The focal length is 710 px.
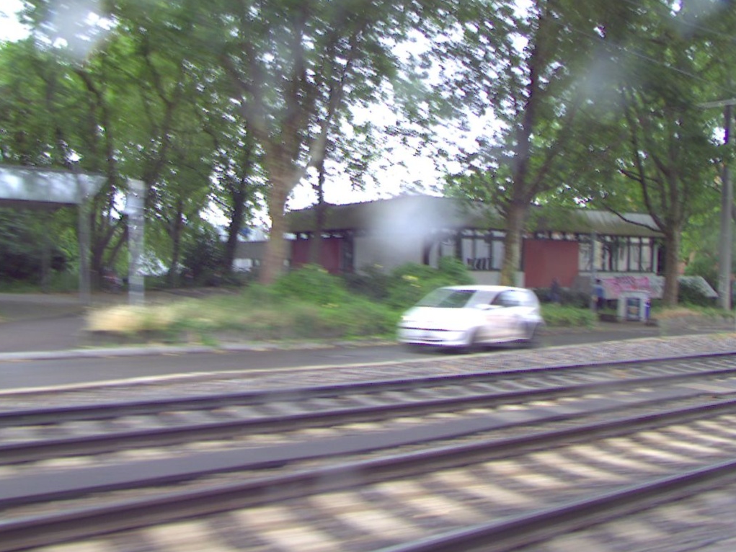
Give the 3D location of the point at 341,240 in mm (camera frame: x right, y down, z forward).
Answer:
(-1582, -1899, 39882)

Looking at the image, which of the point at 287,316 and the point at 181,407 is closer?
the point at 181,407

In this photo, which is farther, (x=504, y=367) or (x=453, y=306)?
(x=453, y=306)

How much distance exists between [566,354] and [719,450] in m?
7.48

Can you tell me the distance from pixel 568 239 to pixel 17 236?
29513 mm

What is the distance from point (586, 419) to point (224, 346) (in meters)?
8.58

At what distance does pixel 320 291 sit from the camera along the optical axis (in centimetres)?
2001

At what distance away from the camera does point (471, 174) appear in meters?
31.1

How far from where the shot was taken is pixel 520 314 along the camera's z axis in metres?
17.5

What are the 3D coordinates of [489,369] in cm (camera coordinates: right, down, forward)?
(194, 148, 1199)

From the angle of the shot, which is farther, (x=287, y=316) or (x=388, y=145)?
(x=388, y=145)

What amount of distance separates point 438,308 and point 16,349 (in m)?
9.31

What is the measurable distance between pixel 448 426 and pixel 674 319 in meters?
25.9

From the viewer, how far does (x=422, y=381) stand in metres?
11.0

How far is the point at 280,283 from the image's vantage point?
19.9 metres

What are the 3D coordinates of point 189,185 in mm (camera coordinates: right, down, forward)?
(-11145, -5403, 43127)

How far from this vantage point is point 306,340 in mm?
16838

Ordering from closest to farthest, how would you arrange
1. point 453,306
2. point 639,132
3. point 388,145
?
point 453,306 → point 639,132 → point 388,145

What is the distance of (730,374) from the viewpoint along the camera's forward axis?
555 inches

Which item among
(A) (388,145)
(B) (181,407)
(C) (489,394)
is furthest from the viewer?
(A) (388,145)

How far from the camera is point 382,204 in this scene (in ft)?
119

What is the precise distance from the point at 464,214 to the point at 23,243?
2091 centimetres

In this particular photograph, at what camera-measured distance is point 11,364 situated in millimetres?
11579
